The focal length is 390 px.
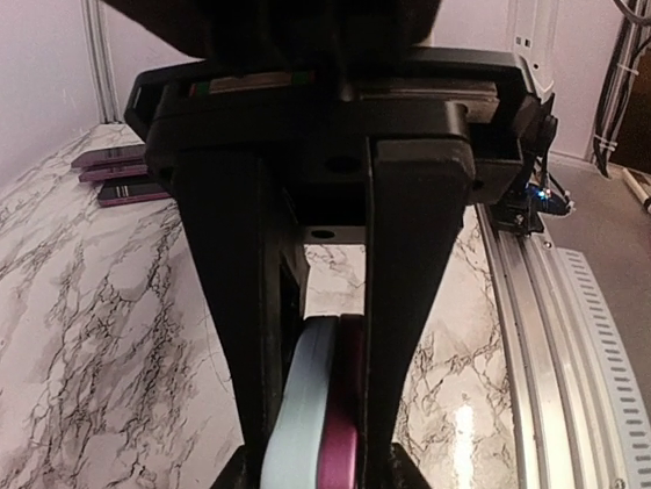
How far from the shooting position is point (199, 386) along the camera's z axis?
0.251 meters

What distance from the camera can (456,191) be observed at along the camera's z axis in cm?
7.2

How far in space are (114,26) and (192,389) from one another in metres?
0.766

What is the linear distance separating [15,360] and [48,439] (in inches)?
3.60

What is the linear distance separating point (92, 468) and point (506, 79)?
28.5 cm

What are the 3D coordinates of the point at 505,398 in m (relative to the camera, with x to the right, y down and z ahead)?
(0.130, 0.109, 0.246)

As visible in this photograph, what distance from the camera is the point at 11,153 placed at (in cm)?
51.4

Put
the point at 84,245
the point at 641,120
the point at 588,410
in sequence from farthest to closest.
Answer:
the point at 641,120, the point at 84,245, the point at 588,410

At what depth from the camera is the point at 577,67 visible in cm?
54.9

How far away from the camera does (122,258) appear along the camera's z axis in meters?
0.358

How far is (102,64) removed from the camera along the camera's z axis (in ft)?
2.248

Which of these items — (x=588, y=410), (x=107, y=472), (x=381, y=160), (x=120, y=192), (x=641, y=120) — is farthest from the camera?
(x=641, y=120)

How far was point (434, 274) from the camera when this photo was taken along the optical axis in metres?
0.074

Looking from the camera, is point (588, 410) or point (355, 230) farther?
point (588, 410)

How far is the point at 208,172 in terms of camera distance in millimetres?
77

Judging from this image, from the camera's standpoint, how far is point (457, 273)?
0.352 metres

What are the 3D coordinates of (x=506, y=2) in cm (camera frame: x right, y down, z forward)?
(29.8, -39.8, 51.6)

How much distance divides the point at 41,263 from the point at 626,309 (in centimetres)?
62.4

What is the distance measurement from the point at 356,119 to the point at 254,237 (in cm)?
3.1

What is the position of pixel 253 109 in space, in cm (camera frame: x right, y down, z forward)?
(-1.5, -2.8, 7.9)

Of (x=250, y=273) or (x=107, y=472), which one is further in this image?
(x=107, y=472)

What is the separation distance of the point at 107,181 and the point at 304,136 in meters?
0.488
